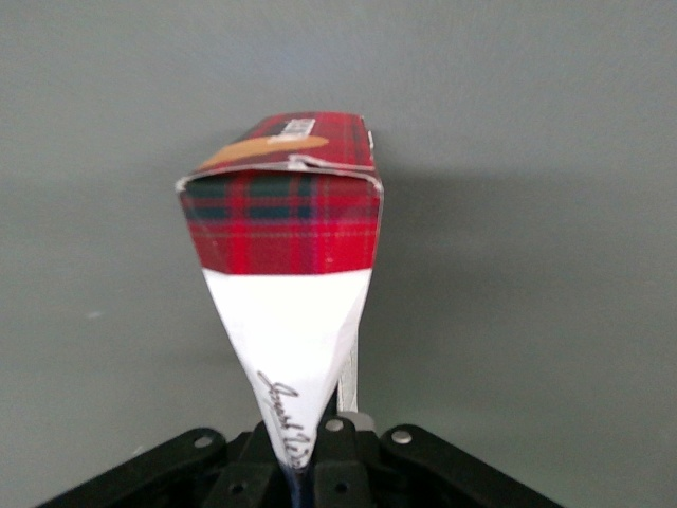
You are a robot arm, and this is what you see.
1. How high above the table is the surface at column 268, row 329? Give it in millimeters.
132 millimetres
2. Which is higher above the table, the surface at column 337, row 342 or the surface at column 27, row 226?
the surface at column 337, row 342
